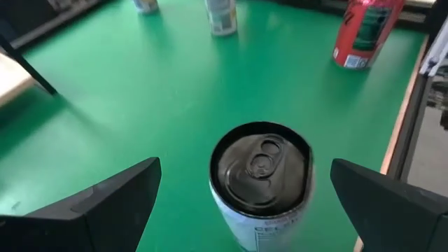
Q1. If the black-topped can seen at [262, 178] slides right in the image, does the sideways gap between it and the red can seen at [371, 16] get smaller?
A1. Yes

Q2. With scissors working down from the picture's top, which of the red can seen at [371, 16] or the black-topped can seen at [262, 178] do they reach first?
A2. The red can

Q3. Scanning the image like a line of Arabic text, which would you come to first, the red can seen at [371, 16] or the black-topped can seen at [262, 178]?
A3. The red can

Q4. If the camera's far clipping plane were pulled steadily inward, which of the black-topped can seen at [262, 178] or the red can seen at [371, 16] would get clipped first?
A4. The red can

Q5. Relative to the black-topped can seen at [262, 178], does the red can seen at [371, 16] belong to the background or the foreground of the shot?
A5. The background

